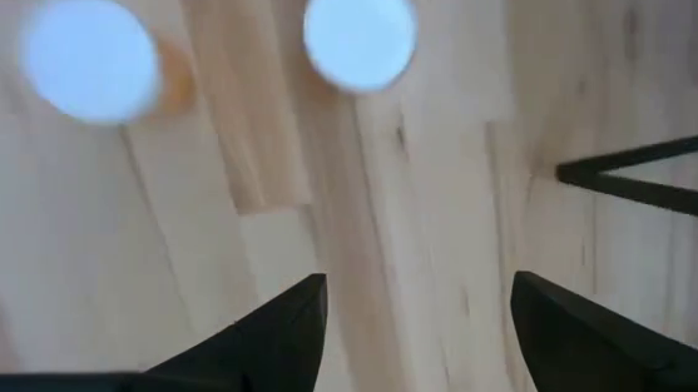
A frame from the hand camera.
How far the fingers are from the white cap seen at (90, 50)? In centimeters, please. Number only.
14.5
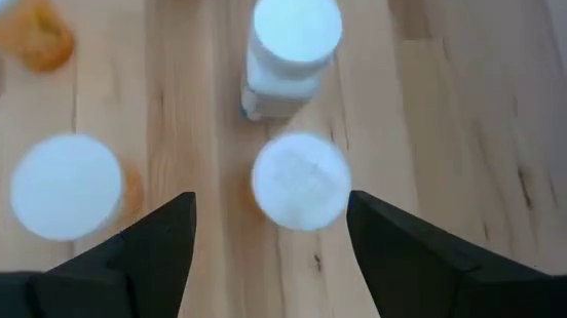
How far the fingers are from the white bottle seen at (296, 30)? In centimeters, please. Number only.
7.8
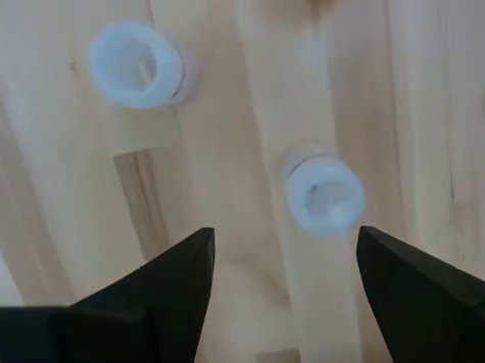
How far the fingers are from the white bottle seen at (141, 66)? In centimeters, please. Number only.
8.5
